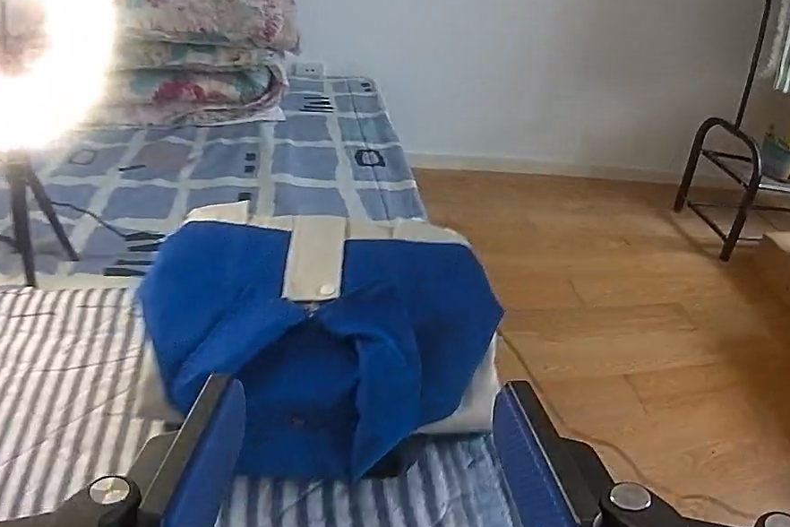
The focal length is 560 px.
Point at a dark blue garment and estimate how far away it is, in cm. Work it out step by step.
Location: (342, 377)
Edge pixels: (152, 340), (474, 370)
Apparent span = √((474 − 152)² + (370 − 340)²) = 323 px
Real span ≈ 27.5 cm
Depth = focal length × real span ÷ apparent span = 560 × 27.5 ÷ 323 = 47.7 cm
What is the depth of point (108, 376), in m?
0.541
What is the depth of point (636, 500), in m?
0.069
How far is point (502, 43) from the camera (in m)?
1.652
